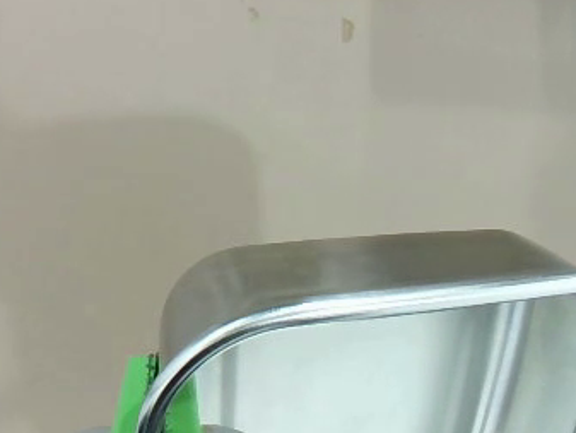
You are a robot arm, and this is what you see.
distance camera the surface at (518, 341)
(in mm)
194 millimeters or so.
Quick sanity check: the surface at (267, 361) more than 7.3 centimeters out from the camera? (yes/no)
yes
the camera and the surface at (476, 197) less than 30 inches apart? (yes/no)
yes
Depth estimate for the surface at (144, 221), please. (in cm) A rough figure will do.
Roughly 32 centimeters from the viewpoint.
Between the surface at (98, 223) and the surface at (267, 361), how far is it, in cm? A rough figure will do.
Roughly 16 centimeters.
